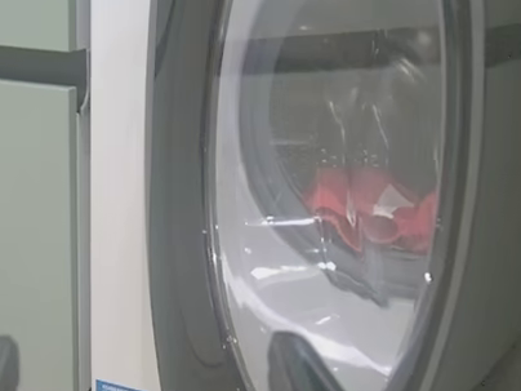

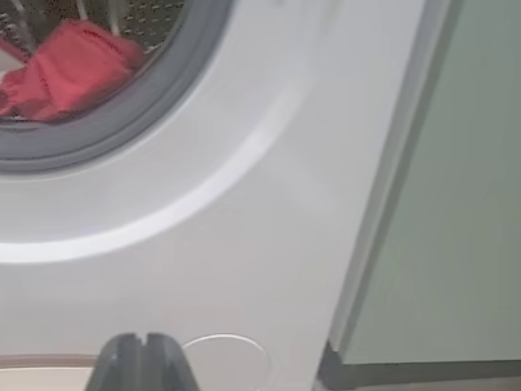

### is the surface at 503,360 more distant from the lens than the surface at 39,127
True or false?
True

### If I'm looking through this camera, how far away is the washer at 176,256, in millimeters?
588

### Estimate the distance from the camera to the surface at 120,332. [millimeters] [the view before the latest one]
683

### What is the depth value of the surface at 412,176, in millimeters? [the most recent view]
615

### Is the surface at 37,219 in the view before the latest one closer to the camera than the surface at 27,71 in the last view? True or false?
False

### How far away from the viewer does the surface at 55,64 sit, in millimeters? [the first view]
626

